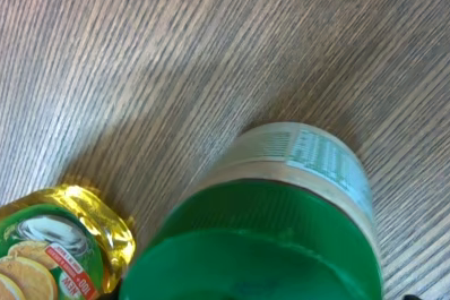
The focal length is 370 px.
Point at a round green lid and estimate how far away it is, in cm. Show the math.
Location: (252, 290)
Edge pixels: (124, 280), (379, 280)
Size in the image = 379 - 124 = 255 px
True size: about 5.7 cm
Depth = focal length * true size / size in the image = 370 * 5.7 / 255 = 8.3 cm
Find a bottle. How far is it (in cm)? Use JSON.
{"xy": [31, 263], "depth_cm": 14.3}
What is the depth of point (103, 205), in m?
0.18
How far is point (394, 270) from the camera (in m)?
0.17
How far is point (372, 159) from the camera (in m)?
0.15
